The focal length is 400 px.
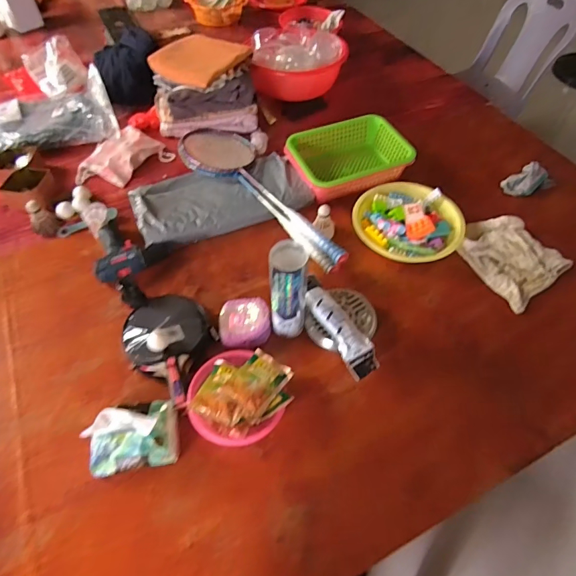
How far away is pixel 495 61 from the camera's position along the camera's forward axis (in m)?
1.774

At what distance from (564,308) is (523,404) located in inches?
10.27

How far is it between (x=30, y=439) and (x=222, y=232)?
0.577 meters

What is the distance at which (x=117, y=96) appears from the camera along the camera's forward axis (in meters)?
1.278

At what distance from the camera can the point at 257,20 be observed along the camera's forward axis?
1.751 meters

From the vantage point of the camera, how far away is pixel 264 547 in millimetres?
627

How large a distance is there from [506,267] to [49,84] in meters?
1.486

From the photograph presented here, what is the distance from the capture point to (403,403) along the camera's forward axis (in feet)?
2.444

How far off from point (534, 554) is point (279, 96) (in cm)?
154.6

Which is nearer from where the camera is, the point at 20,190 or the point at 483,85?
the point at 20,190

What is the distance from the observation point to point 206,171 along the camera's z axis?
42.39 inches

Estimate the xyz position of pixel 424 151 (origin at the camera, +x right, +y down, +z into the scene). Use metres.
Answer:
(0.435, -0.433, 1.279)

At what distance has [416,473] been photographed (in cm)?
66.0

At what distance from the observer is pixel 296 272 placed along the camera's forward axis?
66.3 cm

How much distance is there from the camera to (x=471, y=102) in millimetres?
1354

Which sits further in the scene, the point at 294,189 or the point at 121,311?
the point at 294,189

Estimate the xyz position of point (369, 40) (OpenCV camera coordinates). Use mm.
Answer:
(314, -954, 1551)

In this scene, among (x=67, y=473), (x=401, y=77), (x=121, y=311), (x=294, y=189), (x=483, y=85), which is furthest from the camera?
(x=483, y=85)

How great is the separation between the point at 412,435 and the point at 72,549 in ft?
1.894

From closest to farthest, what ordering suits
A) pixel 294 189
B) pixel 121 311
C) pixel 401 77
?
1. pixel 121 311
2. pixel 294 189
3. pixel 401 77

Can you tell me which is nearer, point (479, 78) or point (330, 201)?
point (330, 201)

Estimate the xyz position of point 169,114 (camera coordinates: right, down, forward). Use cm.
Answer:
(-34.9, -51.3, 118.9)

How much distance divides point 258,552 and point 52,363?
529mm
